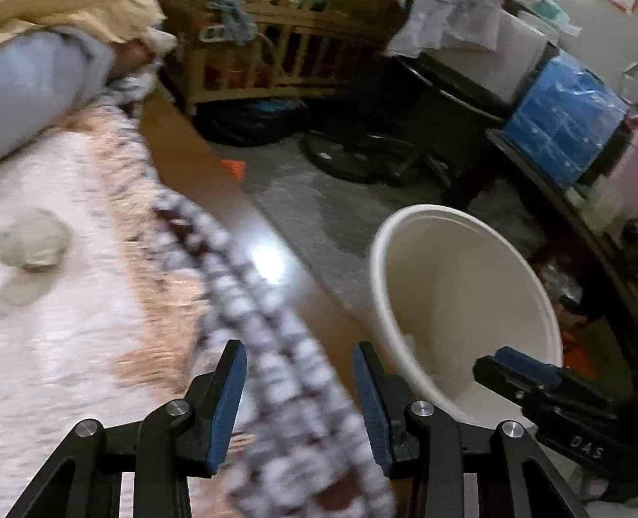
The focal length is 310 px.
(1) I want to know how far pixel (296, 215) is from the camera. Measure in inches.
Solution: 37.3 inches
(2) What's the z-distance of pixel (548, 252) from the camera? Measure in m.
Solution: 0.859 metres
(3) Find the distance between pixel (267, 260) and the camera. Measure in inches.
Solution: 9.4 inches
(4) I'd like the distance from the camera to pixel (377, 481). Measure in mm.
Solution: 148 millimetres
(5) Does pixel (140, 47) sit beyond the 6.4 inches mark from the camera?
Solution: yes
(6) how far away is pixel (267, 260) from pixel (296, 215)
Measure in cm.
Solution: 72.3 centimetres
